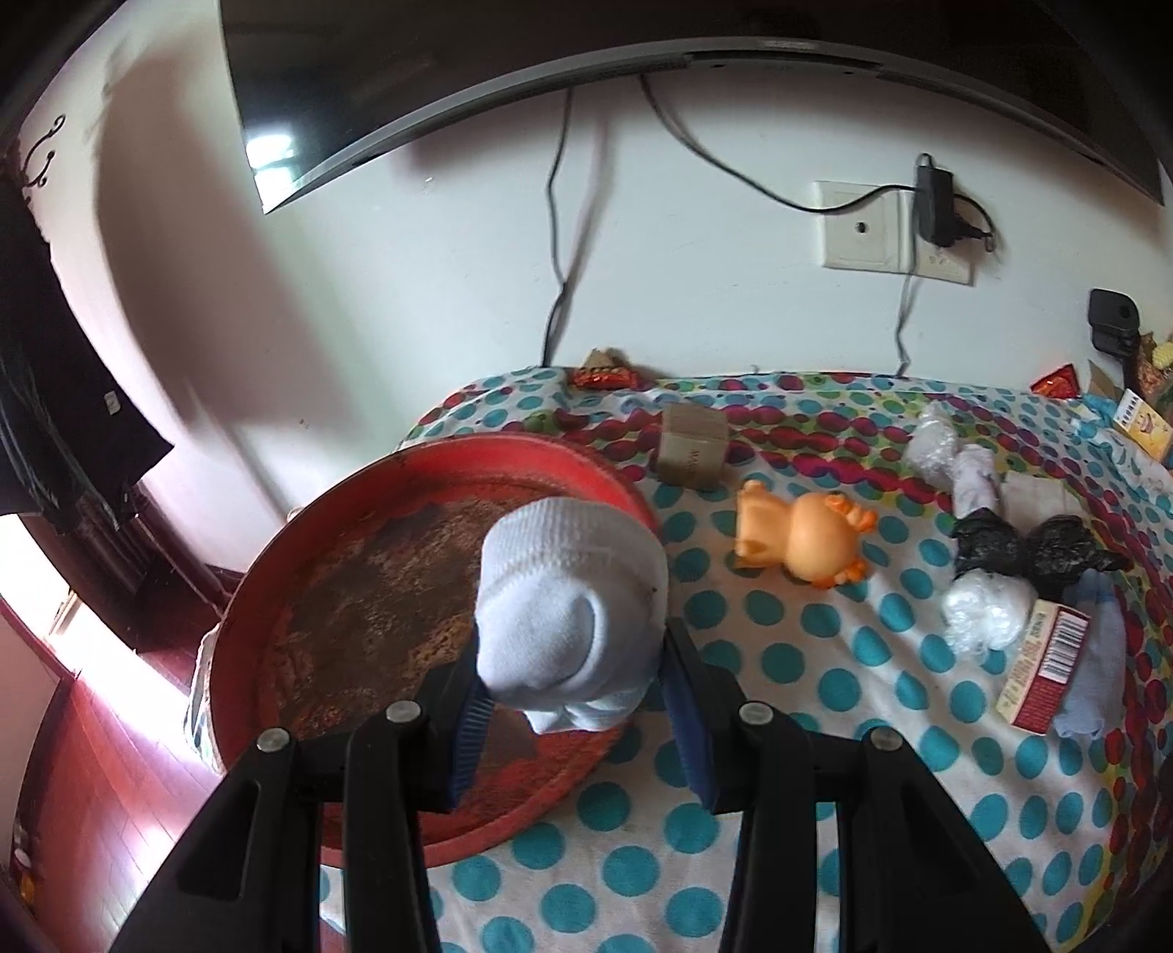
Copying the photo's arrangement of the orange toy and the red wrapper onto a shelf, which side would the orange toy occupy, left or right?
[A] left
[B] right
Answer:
B
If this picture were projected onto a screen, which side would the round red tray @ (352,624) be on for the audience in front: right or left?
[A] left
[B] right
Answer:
A
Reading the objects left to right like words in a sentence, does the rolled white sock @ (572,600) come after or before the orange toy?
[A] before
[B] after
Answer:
A
